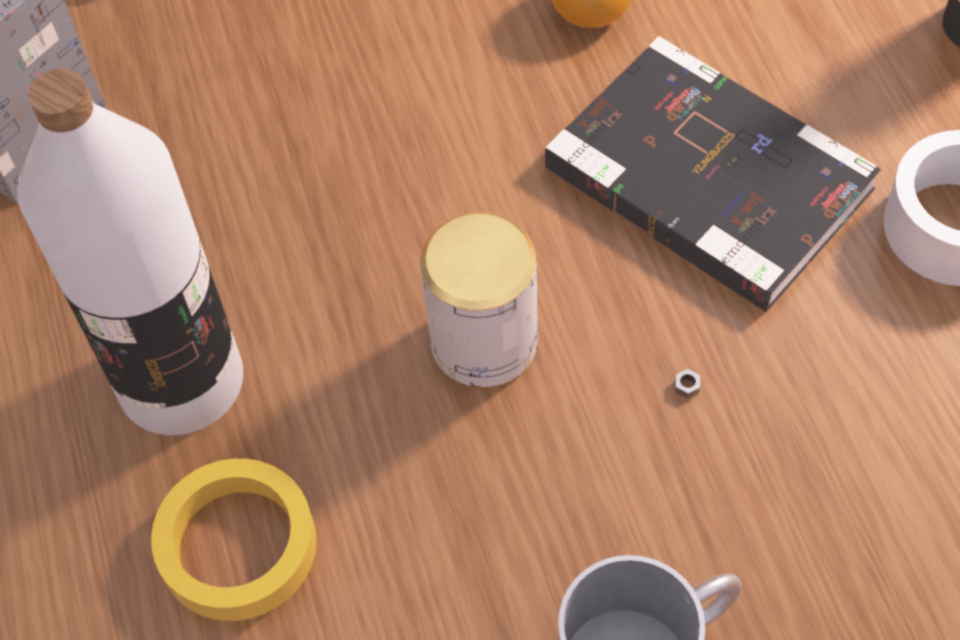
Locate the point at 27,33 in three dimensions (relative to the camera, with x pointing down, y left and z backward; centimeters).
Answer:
(-19.7, 31.1, -106.4)

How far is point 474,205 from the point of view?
1.137 meters

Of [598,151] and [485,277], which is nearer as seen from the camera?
[485,277]

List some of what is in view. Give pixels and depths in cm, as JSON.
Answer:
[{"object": "bottle", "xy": [128, 259], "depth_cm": 87.0}, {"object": "mug", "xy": [641, 602], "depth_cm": 95.2}]

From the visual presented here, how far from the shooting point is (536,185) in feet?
3.752

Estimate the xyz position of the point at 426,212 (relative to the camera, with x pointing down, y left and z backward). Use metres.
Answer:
(-0.079, 0.039, -1.135)

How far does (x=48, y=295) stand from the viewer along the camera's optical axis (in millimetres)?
1111

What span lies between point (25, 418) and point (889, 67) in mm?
690

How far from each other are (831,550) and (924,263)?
22.5 cm

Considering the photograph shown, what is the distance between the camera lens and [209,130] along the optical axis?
1183 millimetres

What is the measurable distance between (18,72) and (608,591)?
54.1 centimetres

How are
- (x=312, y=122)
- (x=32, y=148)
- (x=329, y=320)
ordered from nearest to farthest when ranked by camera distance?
(x=32, y=148), (x=329, y=320), (x=312, y=122)

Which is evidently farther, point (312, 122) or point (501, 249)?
point (312, 122)

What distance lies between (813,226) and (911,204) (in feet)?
0.223

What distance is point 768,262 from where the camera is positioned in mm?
1073

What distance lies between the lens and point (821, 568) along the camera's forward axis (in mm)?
982

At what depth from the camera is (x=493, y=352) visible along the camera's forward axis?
1014 mm

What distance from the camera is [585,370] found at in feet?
3.484
